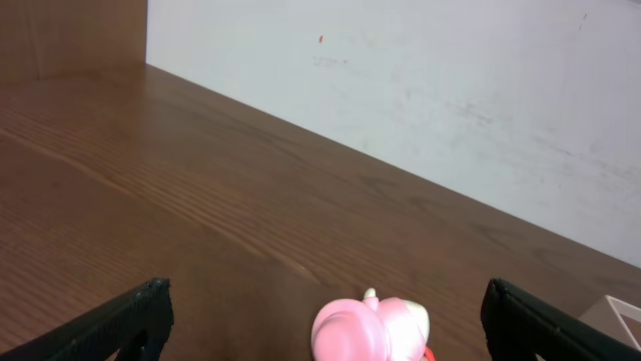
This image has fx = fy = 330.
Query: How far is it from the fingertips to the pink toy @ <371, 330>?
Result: Looks like 14.9 cm.
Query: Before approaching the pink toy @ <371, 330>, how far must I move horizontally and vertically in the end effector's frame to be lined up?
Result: Move 3.4 cm right and 11.8 cm down.
